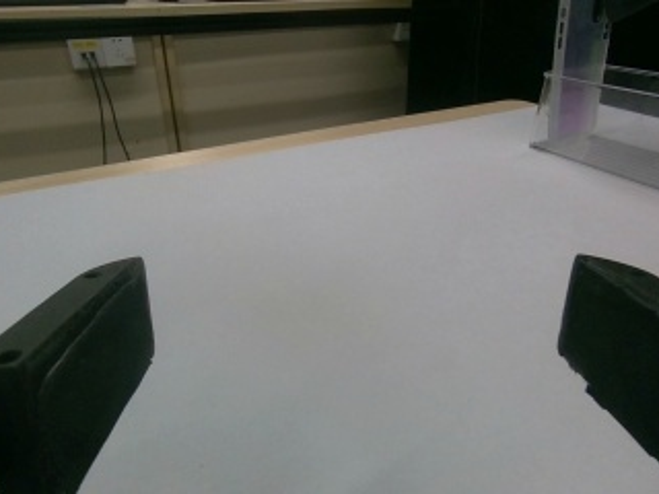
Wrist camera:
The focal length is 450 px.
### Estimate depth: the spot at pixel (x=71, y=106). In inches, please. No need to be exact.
49 inches

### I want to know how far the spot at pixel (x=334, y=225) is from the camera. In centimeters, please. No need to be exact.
32 centimeters

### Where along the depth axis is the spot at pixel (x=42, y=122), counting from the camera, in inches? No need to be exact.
48 inches

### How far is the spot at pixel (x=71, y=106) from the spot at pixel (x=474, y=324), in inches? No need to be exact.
55 inches

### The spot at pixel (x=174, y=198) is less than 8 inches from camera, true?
No

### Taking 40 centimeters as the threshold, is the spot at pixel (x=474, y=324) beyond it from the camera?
No

